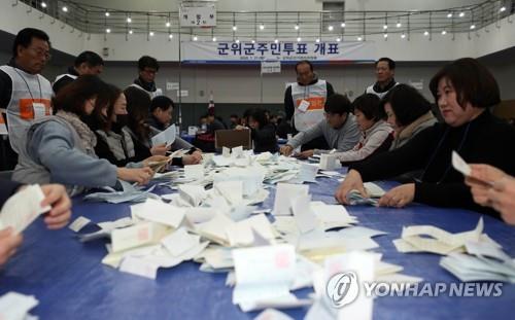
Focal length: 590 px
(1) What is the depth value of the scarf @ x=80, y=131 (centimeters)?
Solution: approximately 332 cm
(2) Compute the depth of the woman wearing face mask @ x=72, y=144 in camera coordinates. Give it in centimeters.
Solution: approximately 318 cm
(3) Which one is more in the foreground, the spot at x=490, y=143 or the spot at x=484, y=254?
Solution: the spot at x=484, y=254
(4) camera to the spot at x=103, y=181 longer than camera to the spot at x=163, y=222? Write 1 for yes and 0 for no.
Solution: 1
